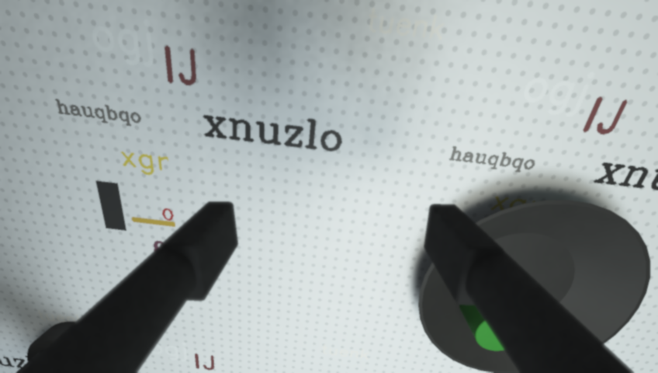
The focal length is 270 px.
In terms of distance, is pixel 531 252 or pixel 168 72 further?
pixel 531 252

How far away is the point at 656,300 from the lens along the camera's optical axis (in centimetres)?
23.6

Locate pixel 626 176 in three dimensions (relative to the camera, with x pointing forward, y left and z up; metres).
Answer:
(0.198, -0.219, 0.008)

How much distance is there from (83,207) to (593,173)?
1.332ft

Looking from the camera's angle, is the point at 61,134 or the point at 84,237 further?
the point at 84,237

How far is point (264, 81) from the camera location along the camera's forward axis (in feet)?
0.61

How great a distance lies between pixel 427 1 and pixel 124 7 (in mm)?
193

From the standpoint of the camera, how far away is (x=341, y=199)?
0.706ft

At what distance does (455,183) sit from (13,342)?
1.574 feet

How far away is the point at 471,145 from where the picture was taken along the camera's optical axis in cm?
19.6

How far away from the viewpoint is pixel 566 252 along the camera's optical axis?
0.716 ft

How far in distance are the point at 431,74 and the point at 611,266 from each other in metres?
0.21

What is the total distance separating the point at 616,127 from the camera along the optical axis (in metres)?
0.19

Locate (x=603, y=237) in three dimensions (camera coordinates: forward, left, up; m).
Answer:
(0.200, -0.204, -0.038)

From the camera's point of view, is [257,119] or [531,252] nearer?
[257,119]

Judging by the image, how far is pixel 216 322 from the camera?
0.27 meters

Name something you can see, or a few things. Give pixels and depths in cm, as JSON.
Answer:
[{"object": "plate", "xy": [563, 262], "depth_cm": 22.2}]

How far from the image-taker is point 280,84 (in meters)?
0.19
